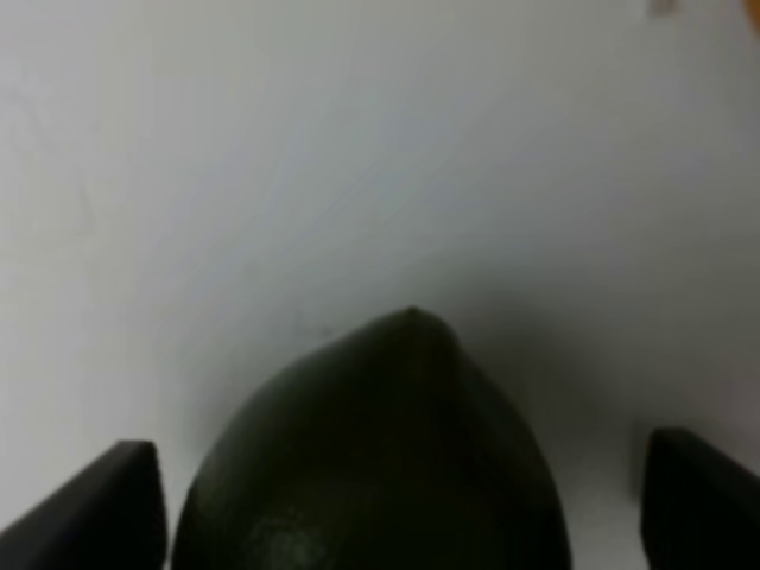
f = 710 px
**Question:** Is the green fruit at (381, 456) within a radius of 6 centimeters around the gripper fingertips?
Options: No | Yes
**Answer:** Yes

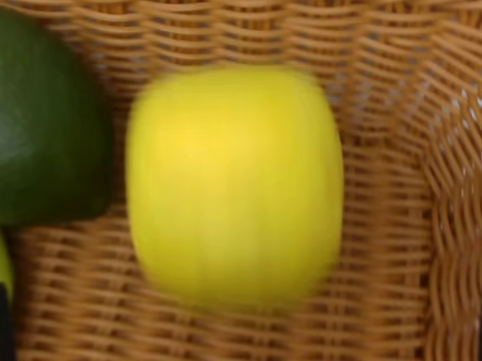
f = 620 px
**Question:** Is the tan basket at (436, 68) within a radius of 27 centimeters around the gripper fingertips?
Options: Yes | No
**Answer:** Yes

